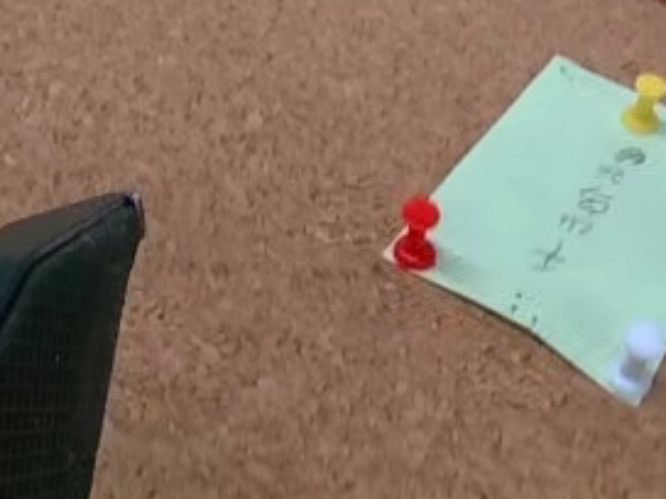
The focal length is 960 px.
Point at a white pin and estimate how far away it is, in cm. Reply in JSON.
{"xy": [647, 343], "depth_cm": 15.2}
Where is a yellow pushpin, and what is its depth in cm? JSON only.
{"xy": [642, 121], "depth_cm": 20.6}
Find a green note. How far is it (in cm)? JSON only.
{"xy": [583, 226], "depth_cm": 18.1}
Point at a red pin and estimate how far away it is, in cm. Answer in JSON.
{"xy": [415, 250], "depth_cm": 17.0}
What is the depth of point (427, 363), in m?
0.156
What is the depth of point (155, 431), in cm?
14.1
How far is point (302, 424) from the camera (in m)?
0.145
